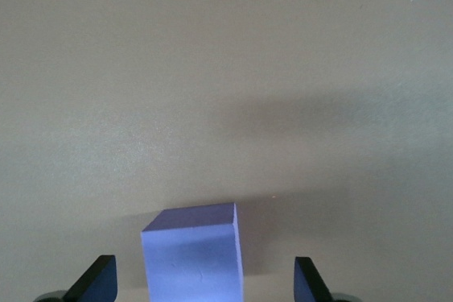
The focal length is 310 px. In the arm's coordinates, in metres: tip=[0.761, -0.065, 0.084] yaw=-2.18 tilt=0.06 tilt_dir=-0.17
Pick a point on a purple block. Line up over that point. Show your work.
Purple block: at (191, 244)
Going straight down, the gripper lands at: (209, 256)
Error right in the image ≈ -0.012 m
Error up in the image ≈ 0.008 m
Image right, in the arm's axes = (cos(yaw), sin(yaw)) = (cos(-2.18), sin(-2.18)) = (-0.572, -0.820)
Image up, in the arm's axes = (-sin(yaw), cos(yaw)) = (0.820, -0.572)
Move = error right * image right + error up * image up = -0.012 * (-0.572, -0.820) + 0.008 * (0.820, -0.572) = (0.013, 0.005) m
New position = tip + move = (0.761, -0.065) + (0.013, 0.005) = (0.774, -0.060) m
Length of the move = sqrt(0.013^2 + 0.005^2) = 0.014 m
Lined up before the move (within 0.02 m)? 0.014 < 0.02, so yes
